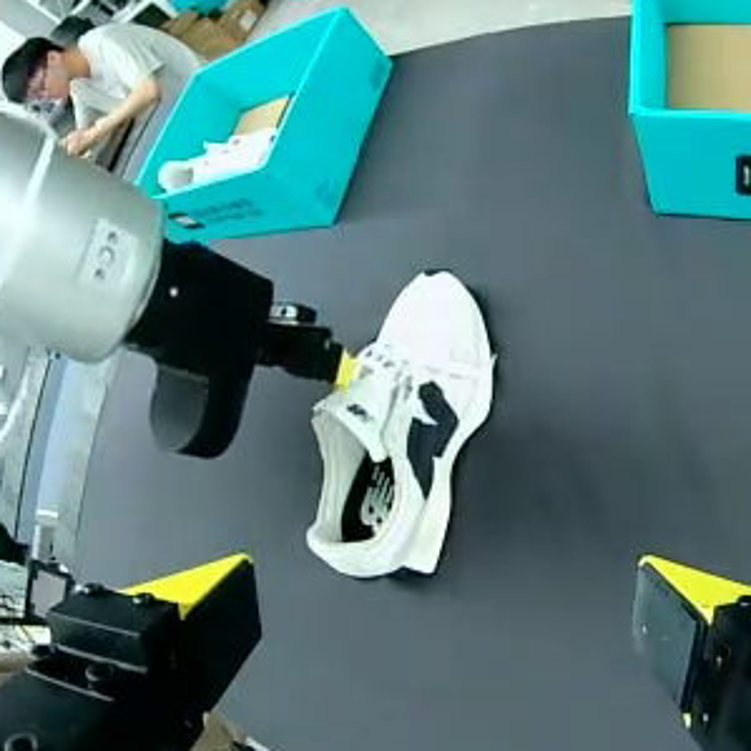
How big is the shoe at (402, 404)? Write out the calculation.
Physical span ≈ 28.4 cm
Edge pixels: (346, 574), (447, 274)
Span in pixels = √((447 - 346)² + (574 - 274)²) = 317 px
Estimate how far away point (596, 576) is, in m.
0.402
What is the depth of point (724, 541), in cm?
36.4
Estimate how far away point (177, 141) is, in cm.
77.0
